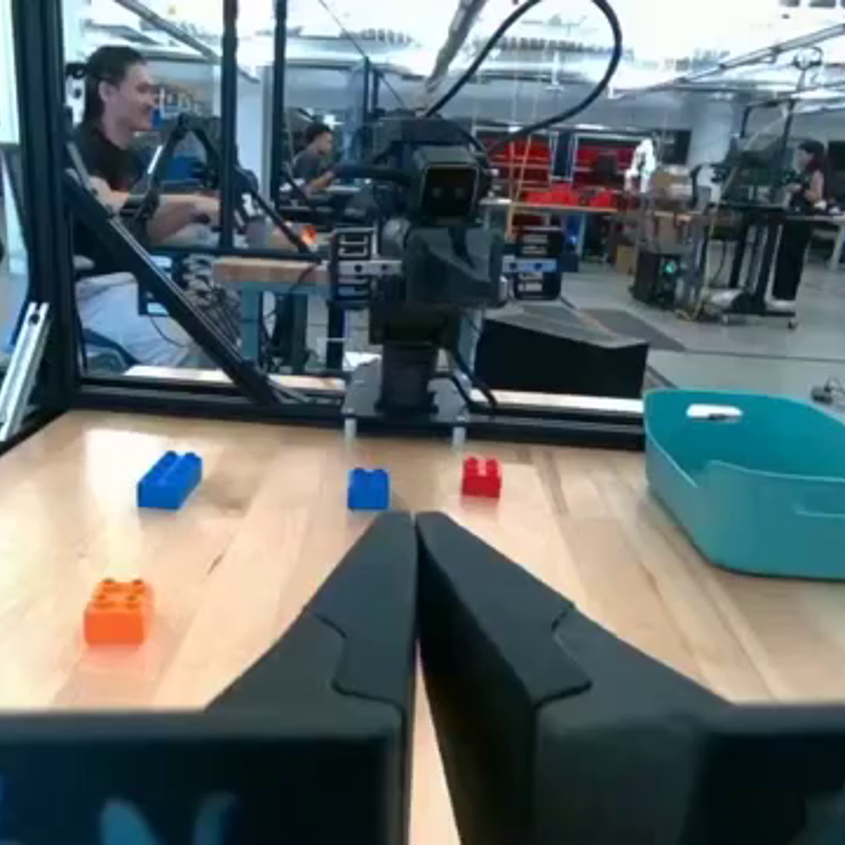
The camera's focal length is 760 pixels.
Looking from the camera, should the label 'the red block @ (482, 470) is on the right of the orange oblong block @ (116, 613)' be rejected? No.
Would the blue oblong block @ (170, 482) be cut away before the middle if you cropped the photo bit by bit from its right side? No.
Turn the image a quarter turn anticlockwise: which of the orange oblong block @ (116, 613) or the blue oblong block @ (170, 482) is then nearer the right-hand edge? The orange oblong block.
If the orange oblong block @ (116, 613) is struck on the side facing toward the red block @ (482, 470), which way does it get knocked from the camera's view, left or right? Left.
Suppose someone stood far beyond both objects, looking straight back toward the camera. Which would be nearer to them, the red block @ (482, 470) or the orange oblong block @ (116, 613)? The red block.
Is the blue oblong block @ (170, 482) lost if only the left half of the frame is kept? No.
